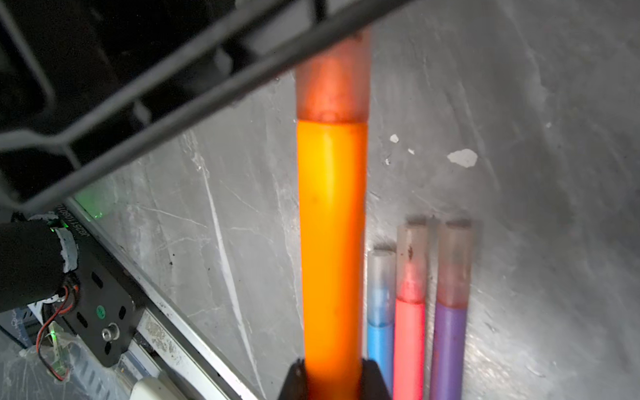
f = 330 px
Is pixel column 547, row 249 farther from the camera than the orange pen at column 331, row 263, or is it the other way around?
=> pixel column 547, row 249
Is pixel column 316, row 333 more remote from the camera than pixel column 524, row 100? Return a boolean.
=> false
Which one is deeper in the image, pixel column 628, row 275 or pixel column 305, row 201?
=> pixel column 628, row 275
Which has the lower depth value, pixel column 397, row 121 or pixel column 168, row 251?
=> pixel column 397, row 121
Not the pixel distance, the real one: how far is the orange pen at column 331, row 263 from pixel column 524, row 100? Round it.
=> about 13cm
